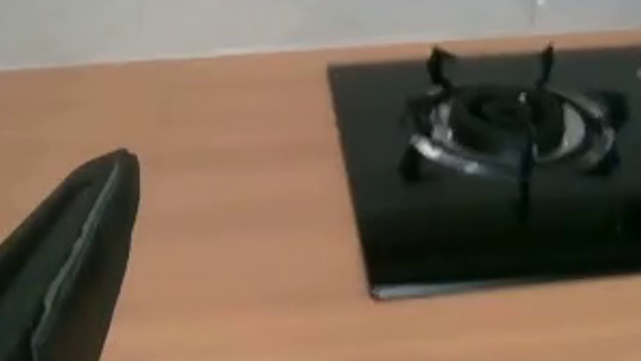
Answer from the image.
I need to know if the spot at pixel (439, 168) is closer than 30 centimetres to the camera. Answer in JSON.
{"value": false}
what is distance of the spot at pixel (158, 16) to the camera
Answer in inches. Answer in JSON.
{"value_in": 35.8}
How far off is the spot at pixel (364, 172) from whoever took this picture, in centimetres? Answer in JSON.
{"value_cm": 67.7}
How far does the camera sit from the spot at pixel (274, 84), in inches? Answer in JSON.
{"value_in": 33.6}
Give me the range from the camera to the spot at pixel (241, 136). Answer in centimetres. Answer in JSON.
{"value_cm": 74.9}
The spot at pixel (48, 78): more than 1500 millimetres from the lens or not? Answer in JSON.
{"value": false}
